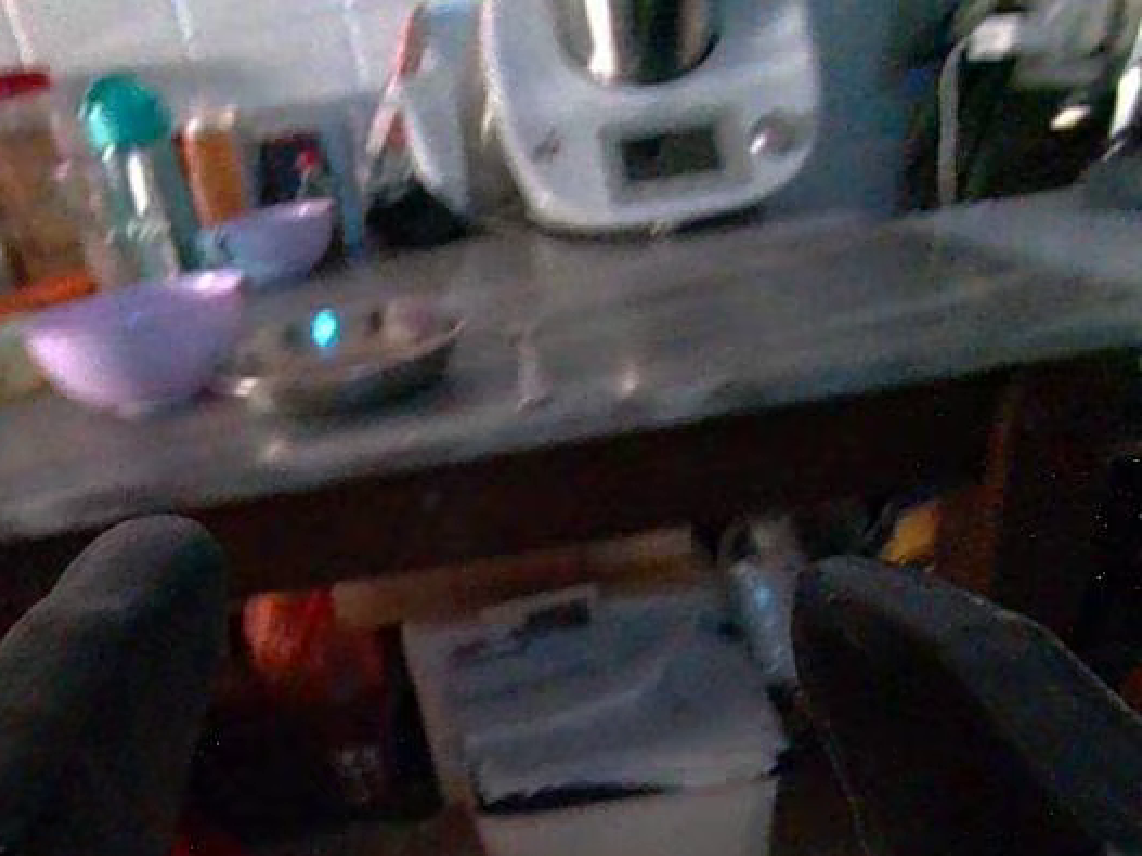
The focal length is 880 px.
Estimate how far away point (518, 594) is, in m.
1.006
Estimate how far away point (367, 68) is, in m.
0.977
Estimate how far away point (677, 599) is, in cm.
99.4
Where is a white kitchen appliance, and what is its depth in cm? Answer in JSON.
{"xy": [618, 141], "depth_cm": 76.9}
